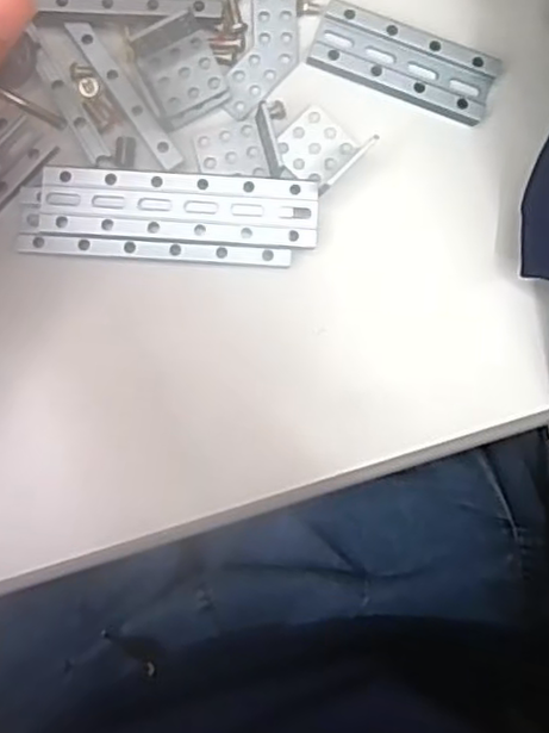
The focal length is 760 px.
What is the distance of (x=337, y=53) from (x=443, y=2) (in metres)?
0.046

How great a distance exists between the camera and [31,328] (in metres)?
0.262

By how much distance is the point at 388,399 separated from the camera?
0.919ft

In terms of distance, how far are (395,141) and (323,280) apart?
5.7 cm

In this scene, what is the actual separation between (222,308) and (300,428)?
0.050m

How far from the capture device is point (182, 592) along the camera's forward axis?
417mm

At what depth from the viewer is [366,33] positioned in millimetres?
261

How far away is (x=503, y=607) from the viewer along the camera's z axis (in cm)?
44.2

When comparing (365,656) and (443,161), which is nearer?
(443,161)

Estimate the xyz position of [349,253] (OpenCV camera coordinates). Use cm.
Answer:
(2.6, -4.1, 27.1)

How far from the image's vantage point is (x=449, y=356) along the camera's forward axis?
0.281m

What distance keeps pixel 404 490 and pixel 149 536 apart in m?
0.194

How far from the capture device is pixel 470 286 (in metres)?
0.279

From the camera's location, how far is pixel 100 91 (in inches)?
9.91

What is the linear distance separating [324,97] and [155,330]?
0.339 feet

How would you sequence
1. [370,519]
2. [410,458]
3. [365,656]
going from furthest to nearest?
[370,519]
[365,656]
[410,458]

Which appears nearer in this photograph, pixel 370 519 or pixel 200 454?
pixel 200 454

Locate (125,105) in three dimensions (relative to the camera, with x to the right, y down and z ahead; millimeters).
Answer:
(-52, -92, 251)

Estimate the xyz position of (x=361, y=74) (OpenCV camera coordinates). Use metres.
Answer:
(0.031, -0.103, 0.259)

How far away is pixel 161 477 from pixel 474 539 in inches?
8.98

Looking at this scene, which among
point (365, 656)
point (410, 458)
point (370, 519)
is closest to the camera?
point (410, 458)

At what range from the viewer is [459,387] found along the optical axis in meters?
0.282
